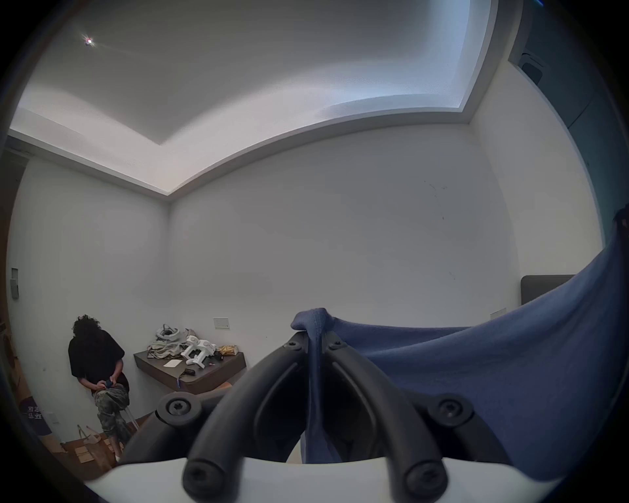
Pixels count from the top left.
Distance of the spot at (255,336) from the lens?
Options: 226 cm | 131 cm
131 cm
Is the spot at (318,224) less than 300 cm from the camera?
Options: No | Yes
Yes
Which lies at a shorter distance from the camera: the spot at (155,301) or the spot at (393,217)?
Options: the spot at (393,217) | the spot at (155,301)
the spot at (393,217)
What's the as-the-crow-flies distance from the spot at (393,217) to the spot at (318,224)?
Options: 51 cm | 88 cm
51 cm
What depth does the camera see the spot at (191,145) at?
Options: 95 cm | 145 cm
145 cm
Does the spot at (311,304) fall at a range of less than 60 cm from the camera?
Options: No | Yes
No
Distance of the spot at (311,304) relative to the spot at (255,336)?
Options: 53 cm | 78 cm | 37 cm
53 cm
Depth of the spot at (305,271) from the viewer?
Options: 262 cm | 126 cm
126 cm
